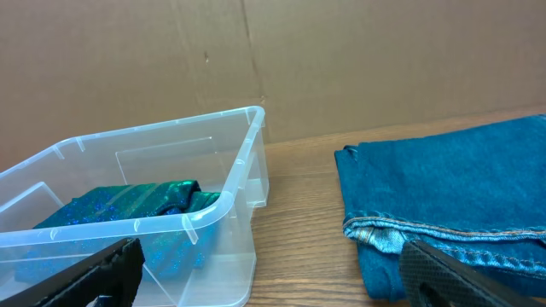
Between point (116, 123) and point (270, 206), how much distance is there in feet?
1.571

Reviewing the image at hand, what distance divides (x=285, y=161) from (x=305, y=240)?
224 millimetres

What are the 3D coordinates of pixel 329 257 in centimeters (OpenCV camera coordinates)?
(6.9, 12.3, 32.3)

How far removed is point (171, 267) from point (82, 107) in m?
0.598

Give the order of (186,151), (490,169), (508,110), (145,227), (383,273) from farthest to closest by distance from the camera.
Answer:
(508,110) → (186,151) → (490,169) → (383,273) → (145,227)

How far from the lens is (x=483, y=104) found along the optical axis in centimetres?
57.3

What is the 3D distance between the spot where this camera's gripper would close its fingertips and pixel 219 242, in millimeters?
151

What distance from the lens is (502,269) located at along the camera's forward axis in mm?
206

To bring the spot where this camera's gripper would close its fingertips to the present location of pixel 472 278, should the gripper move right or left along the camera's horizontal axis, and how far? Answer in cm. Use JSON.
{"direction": "right", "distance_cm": 4.8}

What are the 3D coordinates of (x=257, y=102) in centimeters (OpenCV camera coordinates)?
(-3.0, -11.1, 62.2)

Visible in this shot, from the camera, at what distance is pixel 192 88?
24.52 inches

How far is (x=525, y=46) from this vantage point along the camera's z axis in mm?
521

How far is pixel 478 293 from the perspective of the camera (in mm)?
61

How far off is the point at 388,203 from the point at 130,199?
351mm

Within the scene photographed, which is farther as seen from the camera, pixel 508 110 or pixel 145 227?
pixel 508 110

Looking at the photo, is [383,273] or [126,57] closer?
[383,273]

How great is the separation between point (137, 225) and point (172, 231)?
0.098ft

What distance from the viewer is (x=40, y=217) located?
429 millimetres

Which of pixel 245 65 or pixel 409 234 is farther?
pixel 245 65

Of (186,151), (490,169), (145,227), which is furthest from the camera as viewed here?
(186,151)

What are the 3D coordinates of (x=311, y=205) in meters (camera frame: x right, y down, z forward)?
(0.062, 0.079, 0.416)

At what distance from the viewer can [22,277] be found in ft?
0.900

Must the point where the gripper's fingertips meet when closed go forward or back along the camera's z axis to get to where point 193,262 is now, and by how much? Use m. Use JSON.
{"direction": "forward", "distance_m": 0.149}

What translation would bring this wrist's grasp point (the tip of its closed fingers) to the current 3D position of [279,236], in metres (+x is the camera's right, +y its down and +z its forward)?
(0.012, 0.078, 0.275)

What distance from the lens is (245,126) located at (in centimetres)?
45.5

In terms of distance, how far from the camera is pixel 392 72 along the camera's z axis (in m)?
0.566
